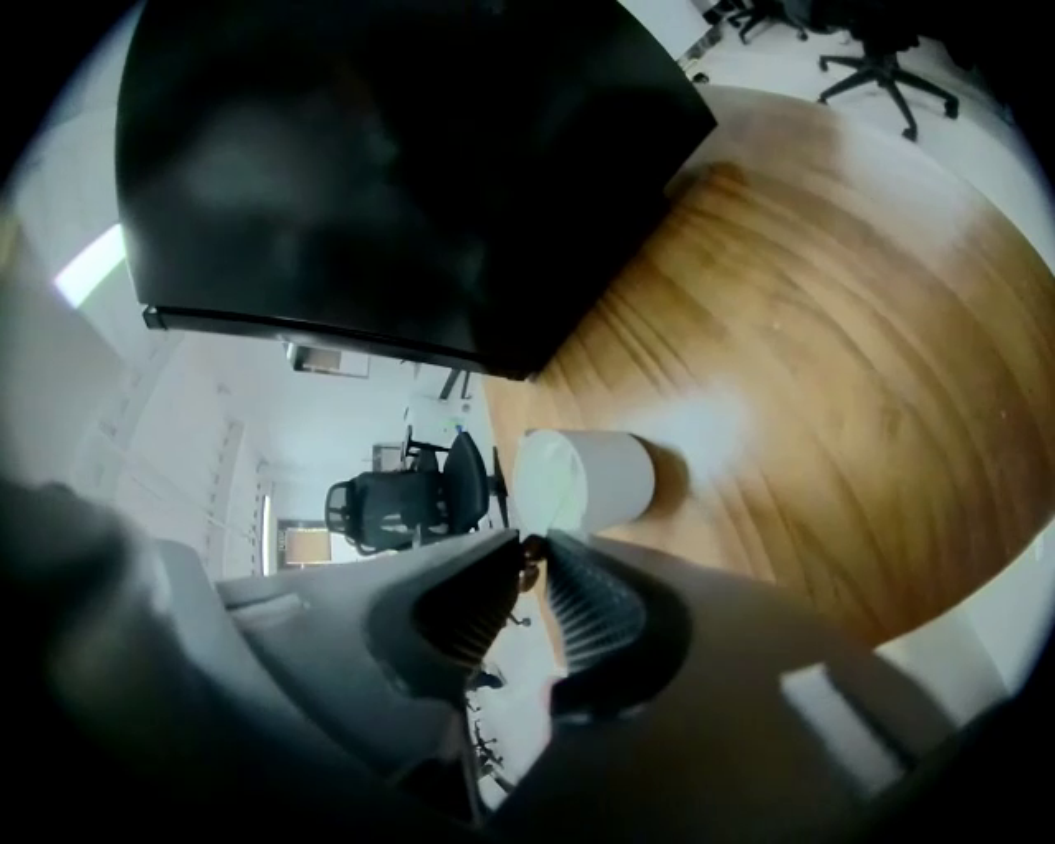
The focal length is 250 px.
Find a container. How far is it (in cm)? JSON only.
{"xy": [594, 478], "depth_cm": 14.7}
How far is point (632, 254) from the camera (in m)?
0.229
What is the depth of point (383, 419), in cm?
301.9
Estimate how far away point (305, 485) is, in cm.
355.7
